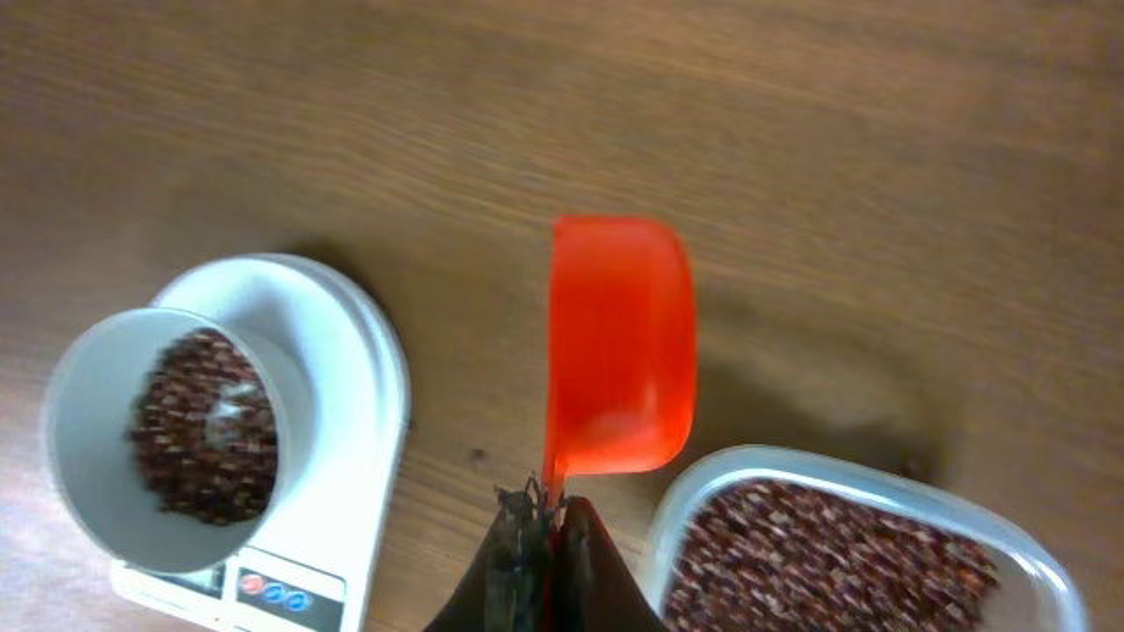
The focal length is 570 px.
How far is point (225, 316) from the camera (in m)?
0.294
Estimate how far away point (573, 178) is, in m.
0.309
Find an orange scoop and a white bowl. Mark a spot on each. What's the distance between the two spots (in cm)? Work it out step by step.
Orange scoop: pixel (622, 297), depth ≈ 10.1 cm
White bowl: pixel (165, 543), depth ≈ 26.7 cm
Gap in the image plane ≈ 22.6 cm
Depth gap = 26.7 − 10.1 = 16.6 cm
Total distance = √(gap in the image plane² + depth gap²) = √(22.6² + 16.6²) = 28.0 cm
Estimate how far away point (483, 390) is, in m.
0.318
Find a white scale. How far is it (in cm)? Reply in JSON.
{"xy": [290, 585], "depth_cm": 31.5}
